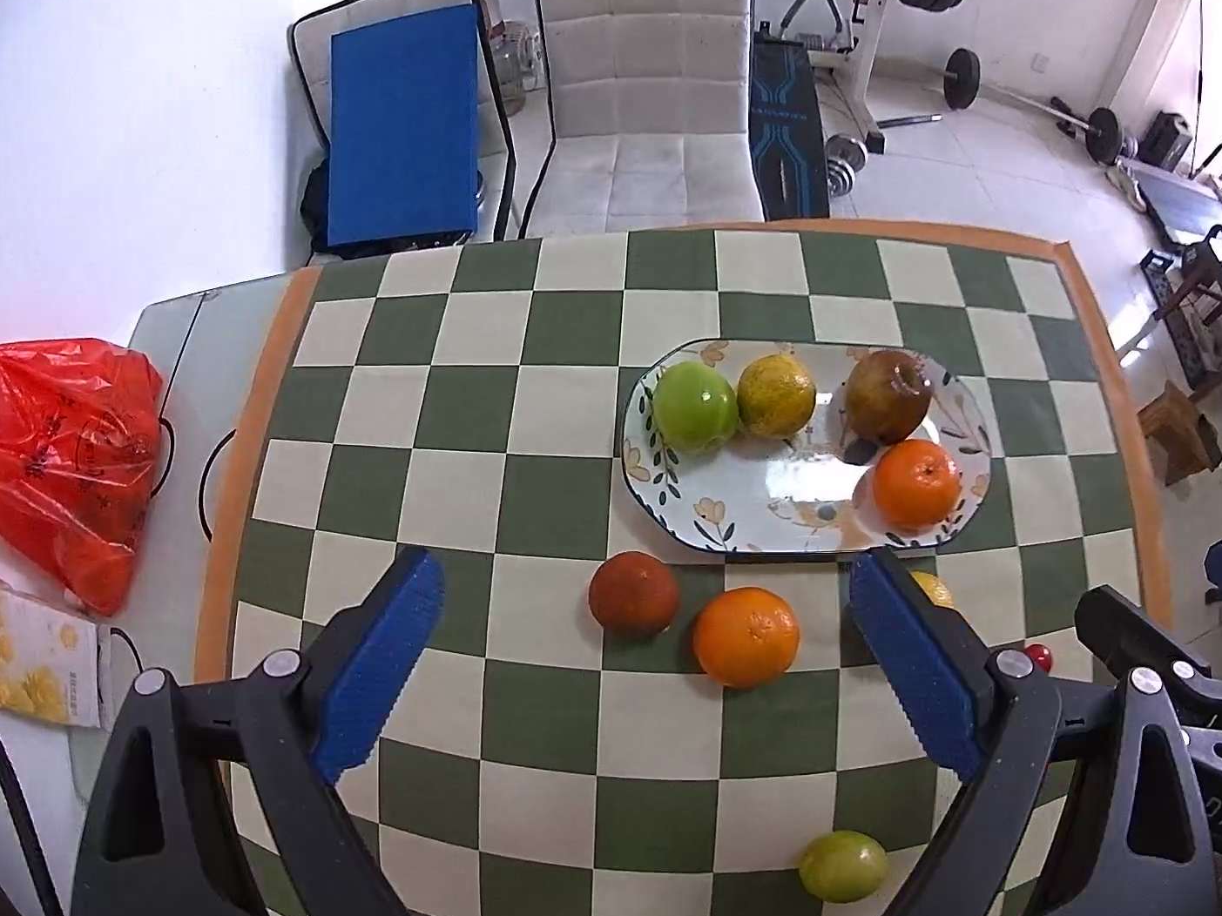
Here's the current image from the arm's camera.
Measure the width of the reddish-brown fruit located at column 632, row 596 from the image. Use a full sentence.
Answer:
A grasp on the reddish-brown fruit located at column 632, row 596 requires a jaw opening of about 53 millimetres.
Measure the width of the yellow fruit located at column 778, row 387 from the image. Use a full sentence.
Answer:
A grasp on the yellow fruit located at column 778, row 387 requires a jaw opening of about 52 millimetres.
Measure the width of the green apple located at column 695, row 402 from the image. Use a full sentence.
Answer:
A grasp on the green apple located at column 695, row 402 requires a jaw opening of about 53 millimetres.
For this image, determine the depth of the green apple located at column 695, row 402. Use a full sentence.
Answer:
The camera sees the green apple located at column 695, row 402 at a depth of 331 millimetres.
